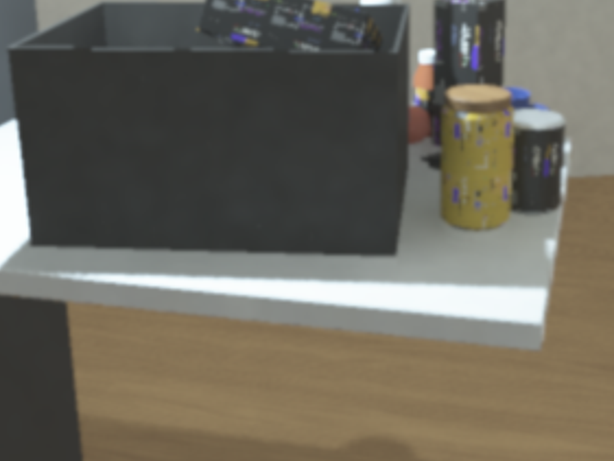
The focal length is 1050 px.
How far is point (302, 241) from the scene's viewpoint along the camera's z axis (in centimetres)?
111.3

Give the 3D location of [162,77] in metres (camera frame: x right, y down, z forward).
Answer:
(-0.147, -0.156, 1.067)

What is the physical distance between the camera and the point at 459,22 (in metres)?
1.387

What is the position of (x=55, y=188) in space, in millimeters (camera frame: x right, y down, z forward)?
(-268, -45, 1129)

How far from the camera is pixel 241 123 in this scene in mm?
1074

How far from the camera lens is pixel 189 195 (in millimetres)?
1111

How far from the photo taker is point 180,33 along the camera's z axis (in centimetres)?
135.1

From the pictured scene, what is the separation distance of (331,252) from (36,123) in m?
0.338

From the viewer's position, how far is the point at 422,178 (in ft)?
4.416

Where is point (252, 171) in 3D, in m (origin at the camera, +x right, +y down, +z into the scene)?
(-0.057, -0.062, 1.092)

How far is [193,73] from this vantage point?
1061mm

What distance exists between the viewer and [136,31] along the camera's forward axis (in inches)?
53.46

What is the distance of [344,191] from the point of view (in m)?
1.086

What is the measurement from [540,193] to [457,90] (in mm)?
158
